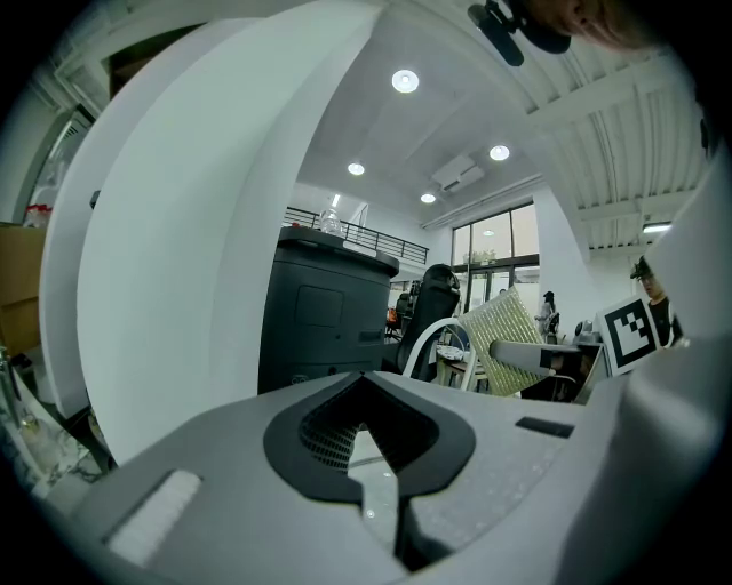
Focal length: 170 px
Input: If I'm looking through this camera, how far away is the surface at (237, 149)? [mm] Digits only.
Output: 117
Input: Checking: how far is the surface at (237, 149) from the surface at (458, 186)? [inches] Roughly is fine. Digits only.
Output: 247
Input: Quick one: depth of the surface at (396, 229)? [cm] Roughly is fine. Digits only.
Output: 629
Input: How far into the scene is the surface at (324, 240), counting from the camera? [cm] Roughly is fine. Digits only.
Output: 50
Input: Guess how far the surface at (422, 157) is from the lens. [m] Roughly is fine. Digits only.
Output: 4.04
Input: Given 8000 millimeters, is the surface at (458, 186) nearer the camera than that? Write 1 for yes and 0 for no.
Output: 1
